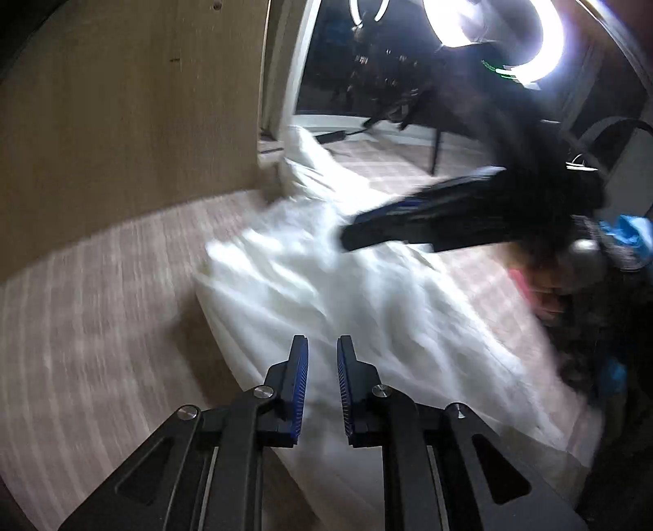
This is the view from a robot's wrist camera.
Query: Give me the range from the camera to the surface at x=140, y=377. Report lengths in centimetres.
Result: It's roughly 14.7 cm from the lens.
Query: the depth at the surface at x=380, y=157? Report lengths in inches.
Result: Close to 16.2 in.
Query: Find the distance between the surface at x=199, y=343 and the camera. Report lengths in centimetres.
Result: Roughly 17.7 cm from the viewpoint.
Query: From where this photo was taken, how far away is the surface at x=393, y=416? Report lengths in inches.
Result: I'd say 2.5 in.
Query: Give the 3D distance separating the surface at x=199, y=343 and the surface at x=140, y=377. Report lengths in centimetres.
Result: Somewhere around 6.1 cm.
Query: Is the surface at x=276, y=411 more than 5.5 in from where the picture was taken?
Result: No
